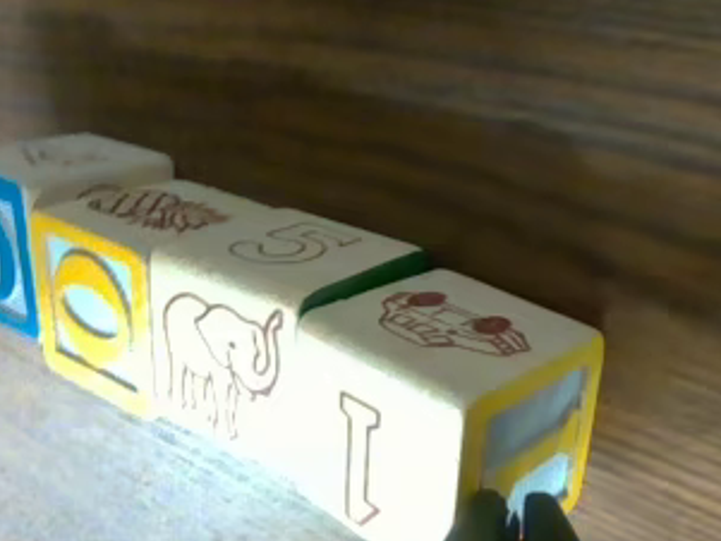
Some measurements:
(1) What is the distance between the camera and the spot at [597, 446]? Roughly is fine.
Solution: ~119 mm
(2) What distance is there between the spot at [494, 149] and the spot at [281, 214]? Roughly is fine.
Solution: ~42 mm
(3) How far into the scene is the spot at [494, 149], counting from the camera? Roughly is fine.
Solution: ~117 mm
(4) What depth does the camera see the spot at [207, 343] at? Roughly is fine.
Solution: ~122 mm
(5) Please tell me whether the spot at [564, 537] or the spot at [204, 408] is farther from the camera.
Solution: the spot at [204, 408]
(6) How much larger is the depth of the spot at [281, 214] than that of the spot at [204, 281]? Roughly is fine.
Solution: ~21 mm
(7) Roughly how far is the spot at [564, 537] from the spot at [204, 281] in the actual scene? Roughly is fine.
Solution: ~66 mm
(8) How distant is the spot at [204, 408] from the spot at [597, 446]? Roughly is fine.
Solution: ~61 mm
